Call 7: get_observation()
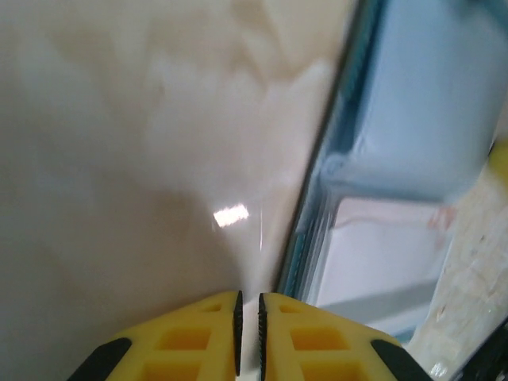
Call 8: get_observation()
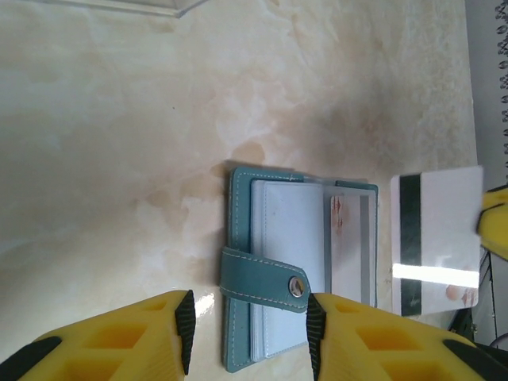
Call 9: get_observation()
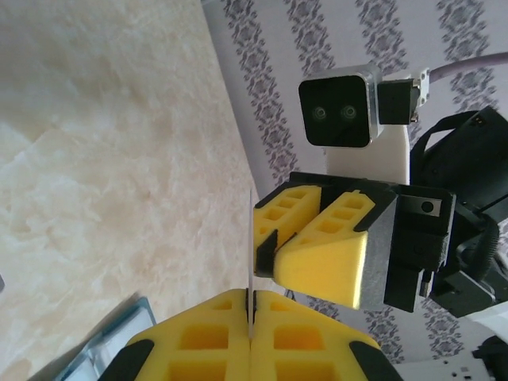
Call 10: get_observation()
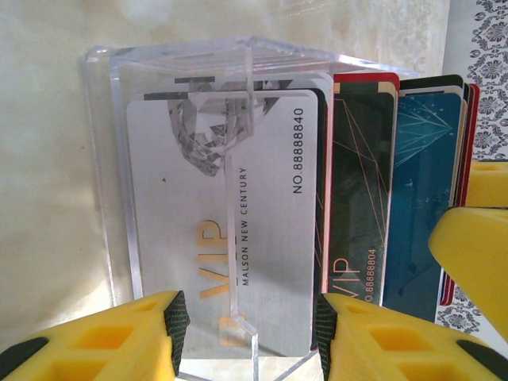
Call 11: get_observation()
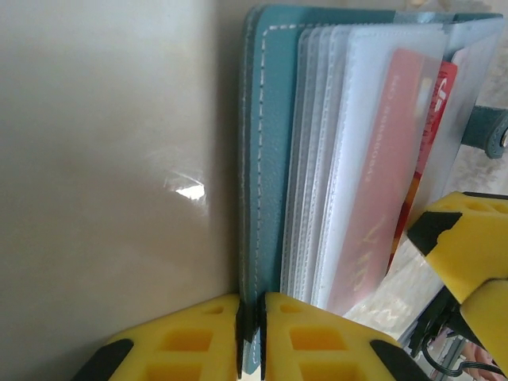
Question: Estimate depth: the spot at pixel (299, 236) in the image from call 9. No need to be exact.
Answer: approximately 13 cm

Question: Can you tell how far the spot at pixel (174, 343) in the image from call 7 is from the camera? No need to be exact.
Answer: approximately 7 cm

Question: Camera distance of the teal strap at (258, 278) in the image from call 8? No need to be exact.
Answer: approximately 15 cm

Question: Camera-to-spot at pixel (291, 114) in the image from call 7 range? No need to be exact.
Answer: approximately 9 cm

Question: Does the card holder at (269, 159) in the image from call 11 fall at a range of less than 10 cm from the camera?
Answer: yes

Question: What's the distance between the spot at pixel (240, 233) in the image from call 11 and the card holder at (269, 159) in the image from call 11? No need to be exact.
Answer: approximately 2 cm

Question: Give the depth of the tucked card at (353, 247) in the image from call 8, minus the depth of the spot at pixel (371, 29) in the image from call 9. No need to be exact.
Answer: -40 cm

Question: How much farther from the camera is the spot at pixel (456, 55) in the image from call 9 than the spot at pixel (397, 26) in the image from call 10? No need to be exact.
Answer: 28 cm

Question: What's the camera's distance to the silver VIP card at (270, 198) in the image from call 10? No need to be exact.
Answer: approximately 9 cm

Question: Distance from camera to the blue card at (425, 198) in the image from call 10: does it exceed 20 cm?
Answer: no

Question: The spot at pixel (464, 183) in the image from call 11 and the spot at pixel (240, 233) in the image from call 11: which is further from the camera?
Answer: the spot at pixel (464, 183) in the image from call 11

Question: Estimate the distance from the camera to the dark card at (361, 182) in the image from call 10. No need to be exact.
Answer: approximately 11 cm

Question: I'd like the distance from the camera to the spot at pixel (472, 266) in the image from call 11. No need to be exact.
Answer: approximately 13 cm

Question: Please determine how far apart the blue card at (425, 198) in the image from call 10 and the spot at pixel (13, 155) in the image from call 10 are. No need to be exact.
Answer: approximately 13 cm

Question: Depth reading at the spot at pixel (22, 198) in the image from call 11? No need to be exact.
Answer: approximately 5 cm

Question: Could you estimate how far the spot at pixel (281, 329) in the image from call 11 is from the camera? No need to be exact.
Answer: approximately 7 cm

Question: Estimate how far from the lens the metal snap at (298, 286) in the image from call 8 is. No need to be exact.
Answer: approximately 15 cm

